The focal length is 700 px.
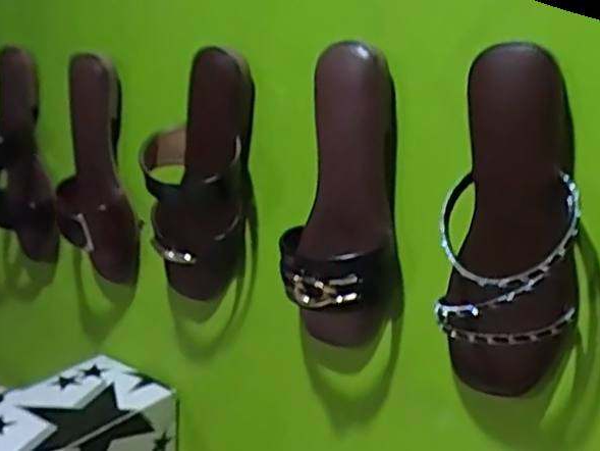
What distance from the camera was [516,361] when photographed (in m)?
0.50

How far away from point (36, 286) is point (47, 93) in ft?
0.84

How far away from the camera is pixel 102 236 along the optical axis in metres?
0.73

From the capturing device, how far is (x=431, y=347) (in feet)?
1.83

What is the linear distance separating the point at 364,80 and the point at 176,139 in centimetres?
20.4

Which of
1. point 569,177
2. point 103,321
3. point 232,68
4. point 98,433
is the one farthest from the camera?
point 103,321

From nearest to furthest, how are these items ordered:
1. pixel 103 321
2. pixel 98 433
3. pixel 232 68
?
pixel 232 68
pixel 98 433
pixel 103 321

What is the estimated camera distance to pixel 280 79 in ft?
1.86

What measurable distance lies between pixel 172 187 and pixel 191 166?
2.7 cm

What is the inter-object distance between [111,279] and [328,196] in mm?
332

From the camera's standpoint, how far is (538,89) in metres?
0.46

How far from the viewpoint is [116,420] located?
697mm

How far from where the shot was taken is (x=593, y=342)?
1.583ft

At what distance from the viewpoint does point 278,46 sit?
0.55m

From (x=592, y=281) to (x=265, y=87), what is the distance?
30.6 cm

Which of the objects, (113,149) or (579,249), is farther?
(113,149)

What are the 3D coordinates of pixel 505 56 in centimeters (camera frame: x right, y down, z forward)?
(13.6, -11.1, 45.8)

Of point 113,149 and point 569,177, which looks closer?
point 569,177

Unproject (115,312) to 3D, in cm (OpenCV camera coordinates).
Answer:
(-21.8, 10.3, 83.2)

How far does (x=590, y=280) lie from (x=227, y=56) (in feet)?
1.11

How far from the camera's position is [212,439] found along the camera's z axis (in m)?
0.77

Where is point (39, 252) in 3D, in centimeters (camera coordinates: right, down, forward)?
(-31.4, 3.2, 84.9)

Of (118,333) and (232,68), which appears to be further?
(118,333)
